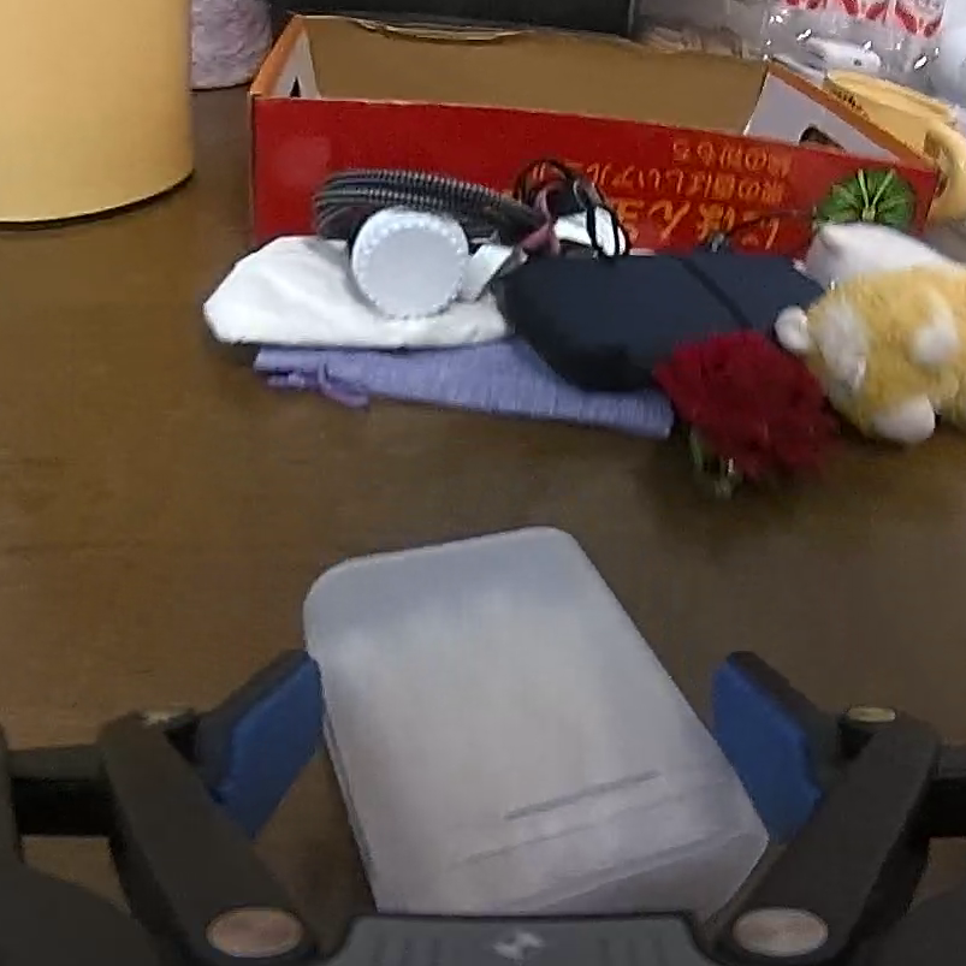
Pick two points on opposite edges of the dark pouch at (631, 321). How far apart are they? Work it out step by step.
Physical size: about 9.6 cm
Edges: (512, 325), (776, 317)
Size in pixels = sqrt((776 - 512)^2 + (325 - 317)^2) = 264 px
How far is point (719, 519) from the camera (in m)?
0.263
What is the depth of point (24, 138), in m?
0.352
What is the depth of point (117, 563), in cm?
21.7
